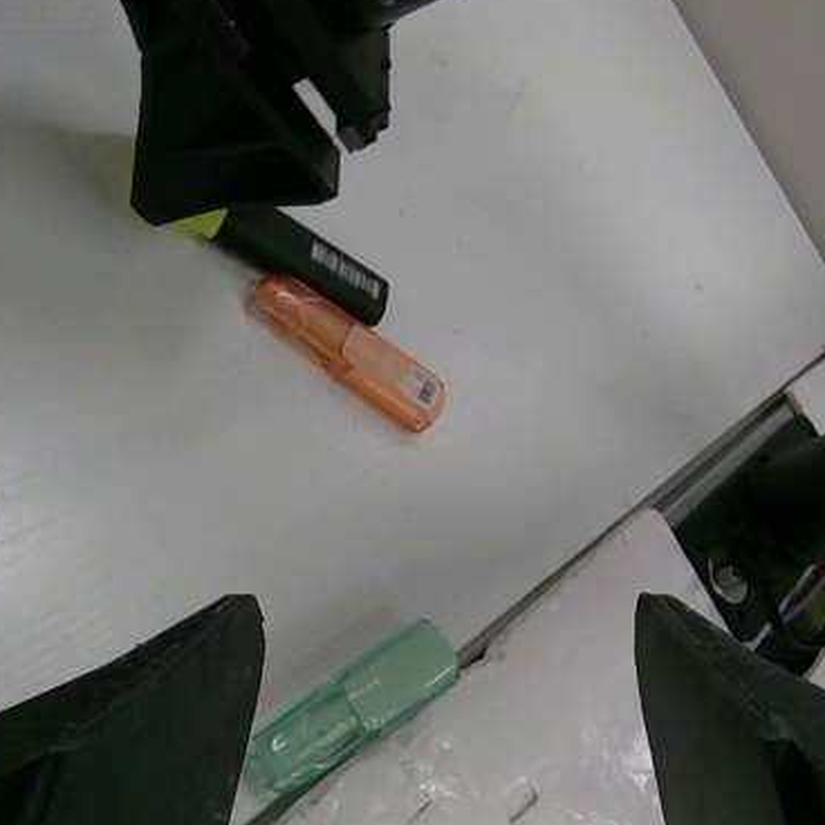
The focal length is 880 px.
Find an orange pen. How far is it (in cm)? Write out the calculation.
Pixel: (384, 375)
Edges: (258, 283), (437, 414)
Span in the image = √((437 - 258)² + (414 - 283)²) = 222 px
True span ≈ 8.4 cm
Distance from the camera = focal length × true span / span in the image = 880 × 8.4 / 222 = 33.3 cm
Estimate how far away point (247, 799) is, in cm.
26.2
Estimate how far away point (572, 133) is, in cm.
52.7
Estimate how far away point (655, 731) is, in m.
0.130
